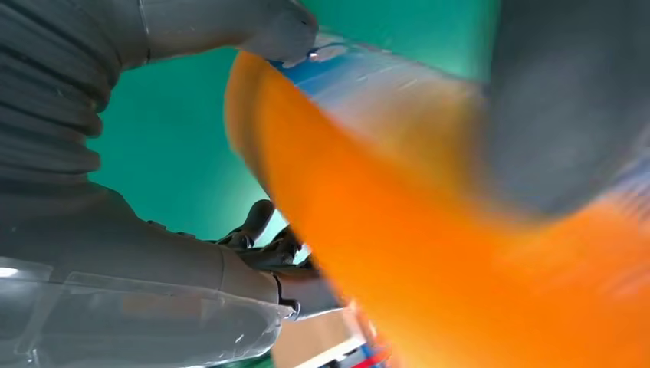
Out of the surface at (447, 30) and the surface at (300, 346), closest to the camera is the surface at (447, 30).
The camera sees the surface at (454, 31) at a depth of 13.2 inches.
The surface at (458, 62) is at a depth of 14.4 inches.
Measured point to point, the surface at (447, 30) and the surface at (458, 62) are 1.9 inches apart.
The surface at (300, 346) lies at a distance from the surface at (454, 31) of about 31.6 inches.
